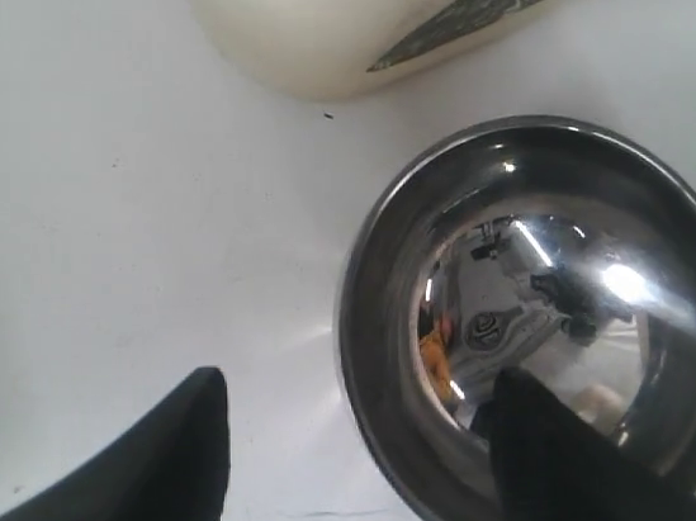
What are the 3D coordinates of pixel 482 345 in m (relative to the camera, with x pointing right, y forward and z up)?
(0.040, 0.186, -0.025)

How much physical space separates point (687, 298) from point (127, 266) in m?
0.179

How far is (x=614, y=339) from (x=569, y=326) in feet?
0.043

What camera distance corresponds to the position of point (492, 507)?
0.170 meters

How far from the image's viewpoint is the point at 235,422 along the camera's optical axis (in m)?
0.219

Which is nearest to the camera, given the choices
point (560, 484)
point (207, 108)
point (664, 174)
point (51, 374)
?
point (560, 484)

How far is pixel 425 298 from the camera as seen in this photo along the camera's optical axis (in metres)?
0.187

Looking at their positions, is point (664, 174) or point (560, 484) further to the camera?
point (664, 174)

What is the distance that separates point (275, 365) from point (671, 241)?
0.439 feet

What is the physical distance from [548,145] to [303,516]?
147 mm

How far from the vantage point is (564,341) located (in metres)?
0.188

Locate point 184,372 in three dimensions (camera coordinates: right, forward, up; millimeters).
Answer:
(-57, 218, -39)

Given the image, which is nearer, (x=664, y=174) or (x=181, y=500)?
(x=181, y=500)

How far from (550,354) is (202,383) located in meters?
0.116

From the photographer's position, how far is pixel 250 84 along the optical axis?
0.770ft

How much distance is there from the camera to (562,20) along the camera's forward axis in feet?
0.872

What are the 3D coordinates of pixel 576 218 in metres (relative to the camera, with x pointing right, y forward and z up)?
(0.069, 0.189, 0.013)

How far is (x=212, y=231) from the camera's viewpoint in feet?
0.743

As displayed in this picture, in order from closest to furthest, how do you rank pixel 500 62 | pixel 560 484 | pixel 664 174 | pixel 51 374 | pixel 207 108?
pixel 560 484 → pixel 664 174 → pixel 51 374 → pixel 207 108 → pixel 500 62

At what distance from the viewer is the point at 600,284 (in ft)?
0.615

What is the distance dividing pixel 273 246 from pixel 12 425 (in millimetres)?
103

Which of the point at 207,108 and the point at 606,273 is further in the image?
the point at 207,108

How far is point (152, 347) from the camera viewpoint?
0.714 feet
